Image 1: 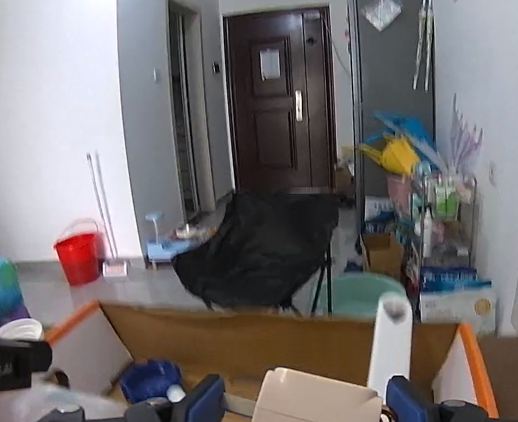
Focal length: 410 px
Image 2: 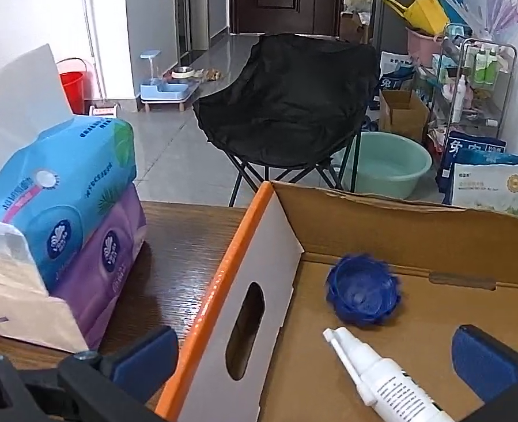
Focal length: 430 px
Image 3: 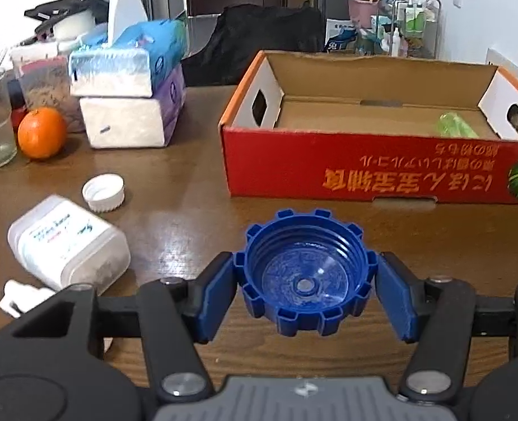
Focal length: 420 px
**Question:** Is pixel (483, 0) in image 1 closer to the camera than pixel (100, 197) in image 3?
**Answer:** no

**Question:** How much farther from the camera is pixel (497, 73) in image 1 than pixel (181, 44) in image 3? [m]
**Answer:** 0.84

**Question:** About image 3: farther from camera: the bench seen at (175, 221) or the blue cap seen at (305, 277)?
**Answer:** bench

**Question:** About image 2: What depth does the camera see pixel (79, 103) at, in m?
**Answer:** 2.43

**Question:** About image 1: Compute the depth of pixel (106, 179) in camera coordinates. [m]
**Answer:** 2.62

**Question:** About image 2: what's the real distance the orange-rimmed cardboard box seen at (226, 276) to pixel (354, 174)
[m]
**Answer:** 1.42

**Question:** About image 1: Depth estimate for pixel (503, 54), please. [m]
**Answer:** 1.24

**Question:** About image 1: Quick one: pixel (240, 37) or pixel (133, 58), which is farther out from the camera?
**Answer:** pixel (240, 37)

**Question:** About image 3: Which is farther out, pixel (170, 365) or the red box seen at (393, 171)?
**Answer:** red box seen at (393, 171)

